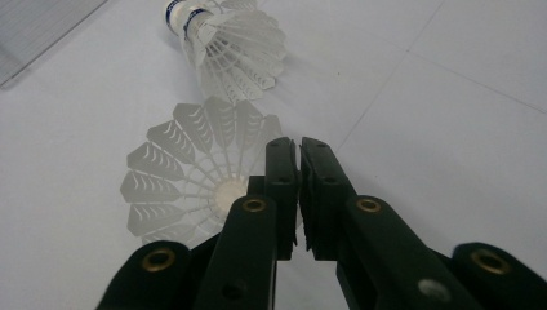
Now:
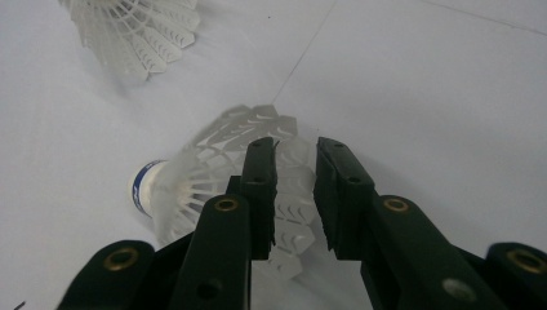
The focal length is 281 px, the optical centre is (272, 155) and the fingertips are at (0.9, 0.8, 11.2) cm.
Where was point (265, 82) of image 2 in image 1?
[332, 130]
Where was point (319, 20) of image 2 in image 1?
[380, 82]
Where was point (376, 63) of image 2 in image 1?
[425, 126]
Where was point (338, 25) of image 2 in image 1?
[396, 89]
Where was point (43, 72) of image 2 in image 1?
[140, 92]
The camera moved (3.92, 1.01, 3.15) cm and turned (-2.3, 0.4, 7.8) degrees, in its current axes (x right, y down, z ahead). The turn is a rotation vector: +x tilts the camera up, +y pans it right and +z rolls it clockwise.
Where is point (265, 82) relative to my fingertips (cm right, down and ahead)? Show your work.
Same point in image 1: (332, 130)
Lens distortion: small
Corrected for the turn = (332, 130) rotated by (2.3, -0.4, -7.8) degrees = (326, 111)
Shift in x = 326 − 265 = 61 px
Pixels from centre = 326 − 272 = 54 px
Depth = (focal length × move right − pixels from centre × move ahead) ÷ shift = (281 × 3.92 − 54 × 3.15) ÷ 61 = (1101.52 − 170.1) ÷ 61 = 931.42 ÷ 61 = 15.3 cm
Right of the camera = (x − centre x) × depth ÷ focal length = (265 − 272) × 15.3 ÷ 281 = -0.4 cm
Down from the camera = (y − centre y) × depth ÷ focal length = (82 − 155) × 15.3 ÷ 281 = -4.0 cm
From the fingertips = (right, down, depth) − fingertips = (-0.4, -4.0, 15.3) − (0.9, 0.8, 11.2) = (-1.3, -4.8, 4.1) cm
Would closing now pinch that exact spot? no
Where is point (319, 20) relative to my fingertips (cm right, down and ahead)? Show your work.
Same point in image 1: (380, 82)
Lens distortion: small
Corrected for the turn = (380, 82) rotated by (2.3, -0.4, -7.8) degrees = (367, 56)
Shift in x = 367 − 319 = 48 px
Pixels from centre = 367 − 272 = 95 px
Depth = (focal length × move right − pixels from centre × move ahead) ÷ shift = (281 × 3.92 − 95 × 3.15) ÷ 48 = (1101.52 − 299.25) ÷ 48 = 802.27 ÷ 48 = 16.7 cm
Right of the camera = (x − centre x) × depth ÷ focal length = (319 − 272) × 16.7 ÷ 281 = 2.8 cm
Down from the camera = (y − centre y) × depth ÷ focal length = (20 − 155) × 16.7 ÷ 281 = -8.0 cm
From the fingertips = (right, down, depth) − fingertips = (2.8, -8.0, 16.7) − (0.9, 0.8, 11.2) = (1.9, -8.8, 5.5) cm
Would closing now pinch that exact spot? no
